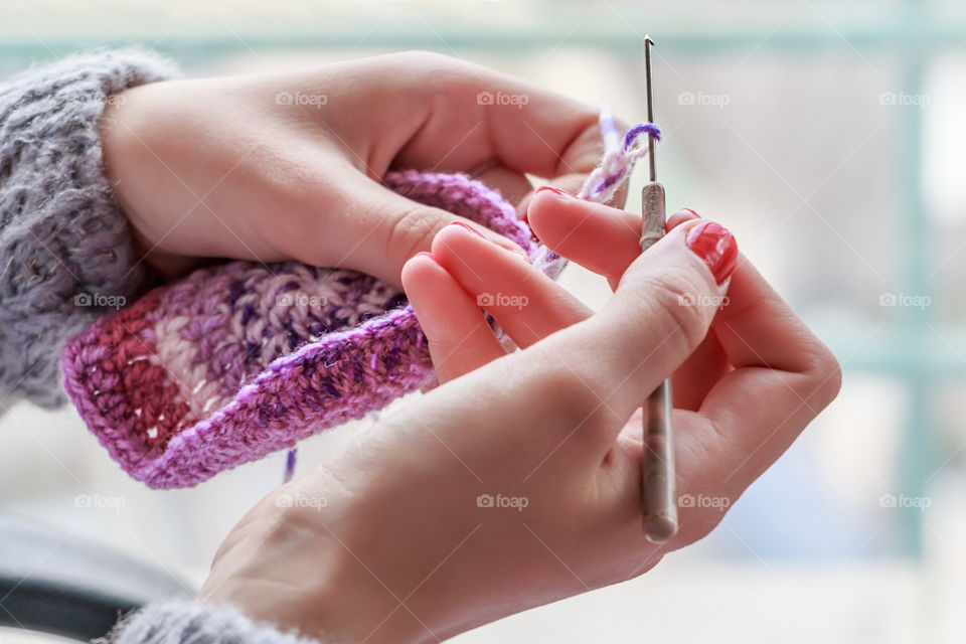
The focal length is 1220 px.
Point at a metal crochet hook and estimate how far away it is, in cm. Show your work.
Location: (661, 394)
Edge pixels: (649, 36), (661, 539)
Apparent size = √((661 − 649)² + (539 − 36)²) = 503 px
True size ≈ 12.5 cm
Depth = focal length × true size / apparent size = 1220 × 12.5 / 503 = 30.3 cm
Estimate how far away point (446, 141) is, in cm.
39.8
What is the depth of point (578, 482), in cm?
29.6
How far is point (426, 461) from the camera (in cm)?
28.6
